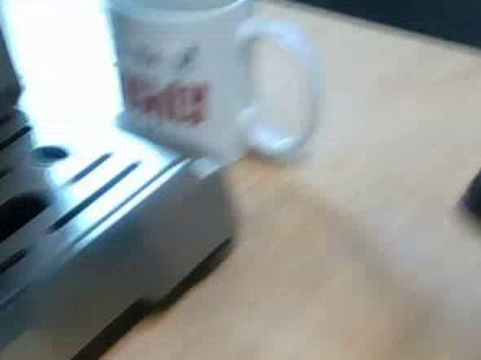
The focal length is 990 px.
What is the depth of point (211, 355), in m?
0.440
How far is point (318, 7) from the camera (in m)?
1.091
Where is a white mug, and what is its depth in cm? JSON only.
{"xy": [186, 30], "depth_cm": 49.2}
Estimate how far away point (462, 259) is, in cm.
49.2
